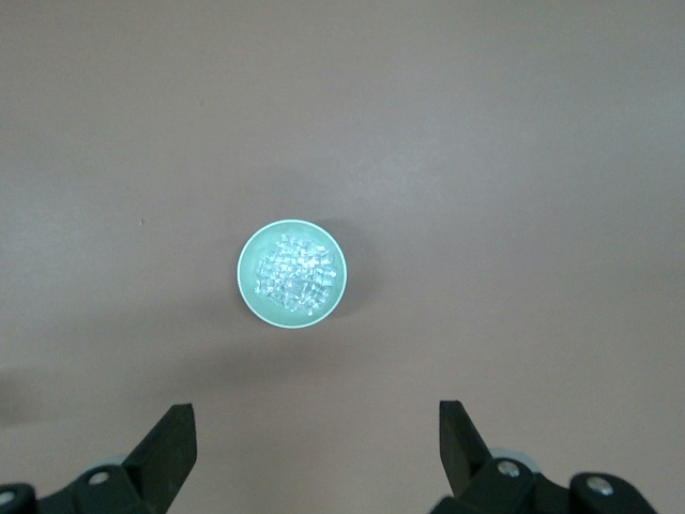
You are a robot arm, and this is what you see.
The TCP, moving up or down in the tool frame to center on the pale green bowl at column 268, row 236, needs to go 4.6 centimetres up.
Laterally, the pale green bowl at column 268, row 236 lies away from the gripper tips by 8.3 centimetres left.
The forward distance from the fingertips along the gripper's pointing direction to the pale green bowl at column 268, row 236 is 36.8 centimetres.
